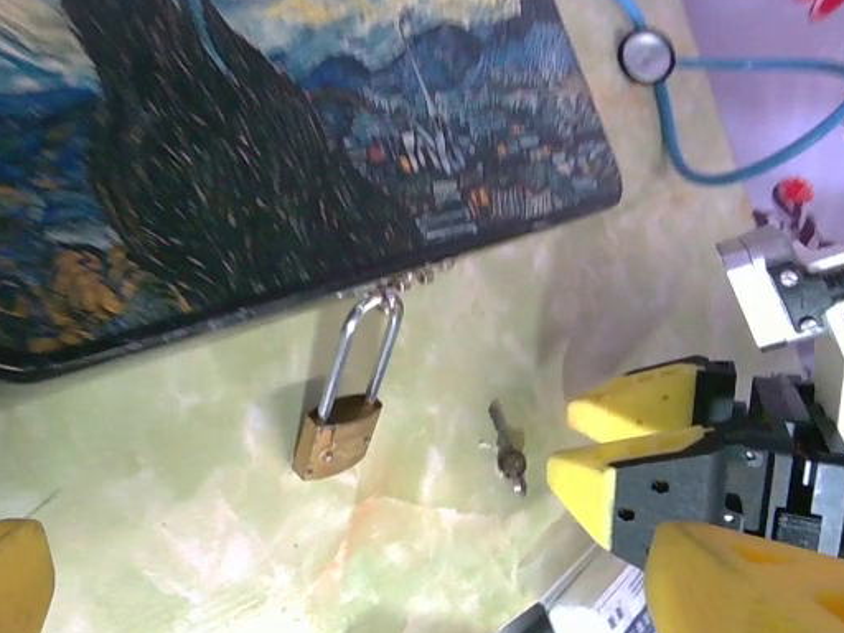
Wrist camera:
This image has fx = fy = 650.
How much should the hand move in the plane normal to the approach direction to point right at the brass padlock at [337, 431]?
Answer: 0.4 cm to the left, 6.9 cm down.
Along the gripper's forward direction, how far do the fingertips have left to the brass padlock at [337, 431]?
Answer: 10.2 cm.
